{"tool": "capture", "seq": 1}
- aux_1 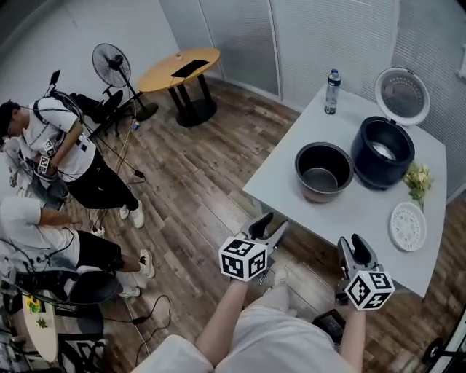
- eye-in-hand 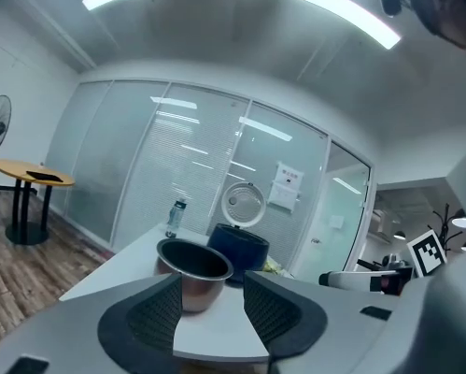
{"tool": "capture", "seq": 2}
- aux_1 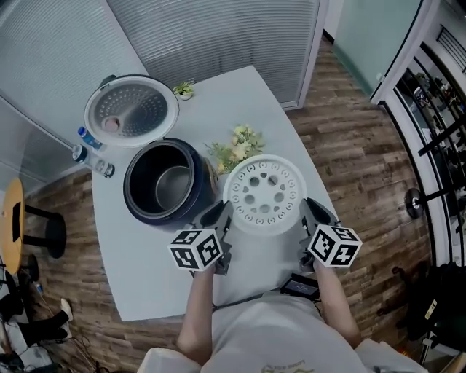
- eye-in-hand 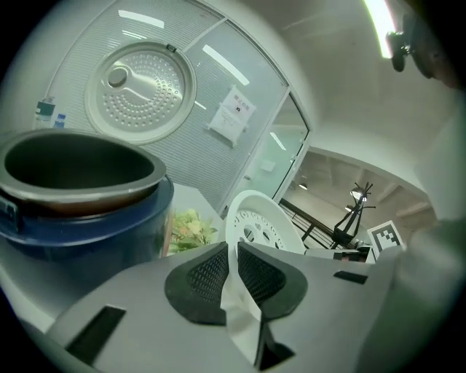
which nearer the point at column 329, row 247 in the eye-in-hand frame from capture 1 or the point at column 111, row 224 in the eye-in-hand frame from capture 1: The point at column 111, row 224 in the eye-in-hand frame from capture 1.
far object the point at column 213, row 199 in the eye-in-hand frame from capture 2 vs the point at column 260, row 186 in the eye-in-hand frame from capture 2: The point at column 260, row 186 in the eye-in-hand frame from capture 2.
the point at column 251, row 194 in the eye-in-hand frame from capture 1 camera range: 84cm.
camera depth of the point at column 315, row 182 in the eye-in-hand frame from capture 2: 455cm.
